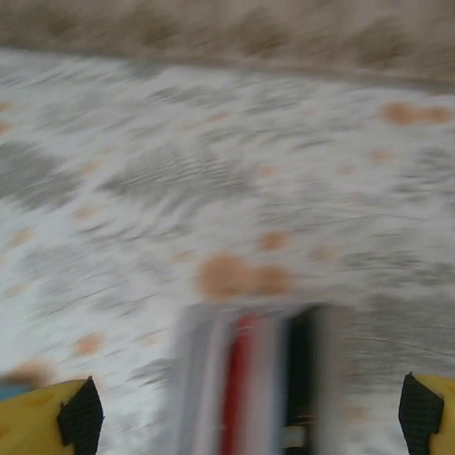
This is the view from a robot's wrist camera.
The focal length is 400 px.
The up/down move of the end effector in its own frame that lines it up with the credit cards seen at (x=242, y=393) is 4 inches down.
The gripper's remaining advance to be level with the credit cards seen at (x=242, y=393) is 4 inches.
